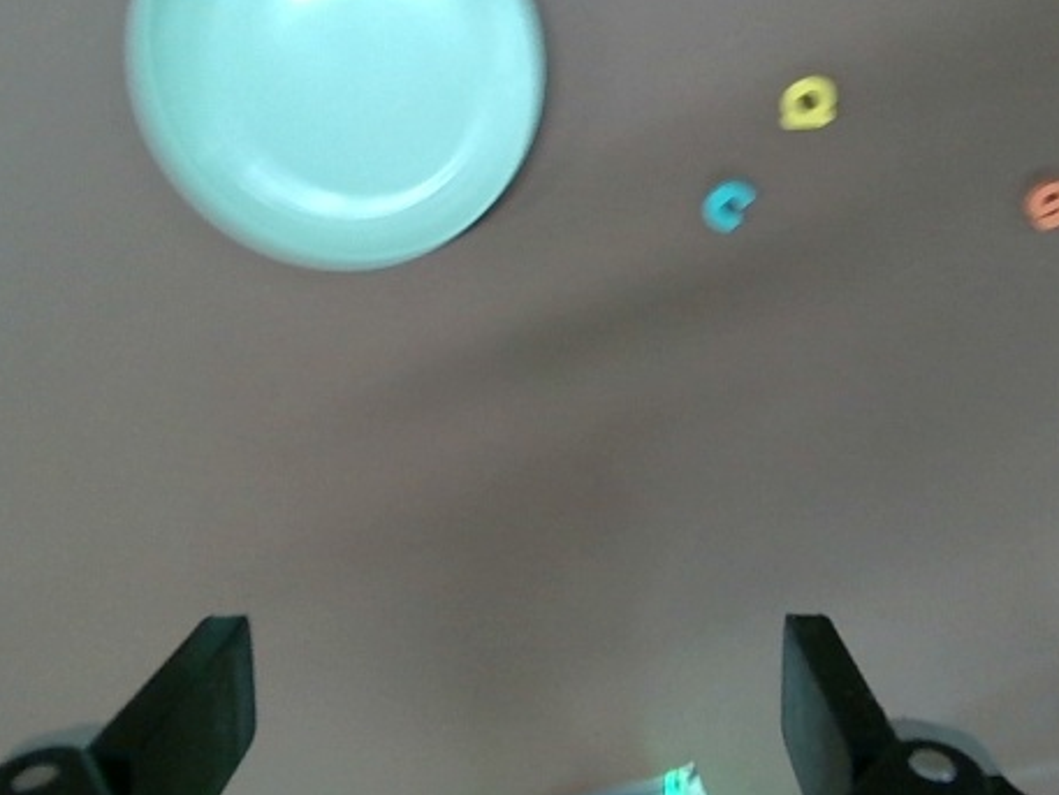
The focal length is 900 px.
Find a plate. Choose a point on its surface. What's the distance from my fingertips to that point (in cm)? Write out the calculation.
Where the fingertips would meet: pixel (520, 635), depth ~ 16.4 cm
Plate: pixel (334, 40), depth ~ 45.1 cm
Forward = object depth - fingertip depth = 45.1 - 16.4 = 28.7 cm
Right of the fingertips ~ -11.2 cm
Down from the fingertips ~ -19.1 cm
Distance = sqrt(forward**2 + right**2 + down**2) = sqrt(28.7**2 + (-11.2)**2 + (-19.1)**2) = 36.2 cm
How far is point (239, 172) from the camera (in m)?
0.46
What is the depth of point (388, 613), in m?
0.57
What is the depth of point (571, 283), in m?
0.50
